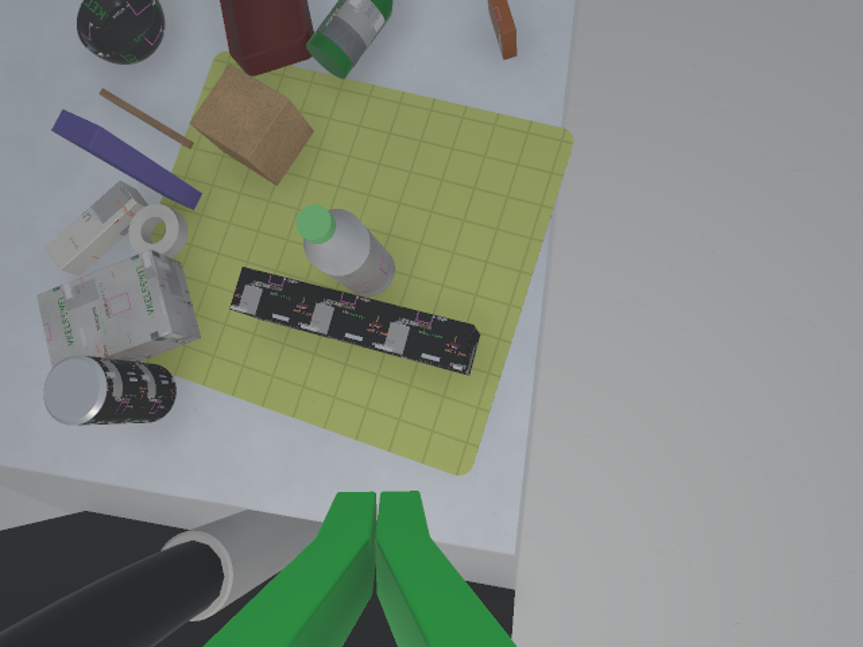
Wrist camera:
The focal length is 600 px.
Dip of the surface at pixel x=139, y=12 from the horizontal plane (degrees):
0
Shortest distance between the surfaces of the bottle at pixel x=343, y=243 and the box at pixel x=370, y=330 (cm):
0.9
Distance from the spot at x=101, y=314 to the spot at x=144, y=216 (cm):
12.8
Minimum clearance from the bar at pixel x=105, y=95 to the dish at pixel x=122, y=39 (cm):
3.2
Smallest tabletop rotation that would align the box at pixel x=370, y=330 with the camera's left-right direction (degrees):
15
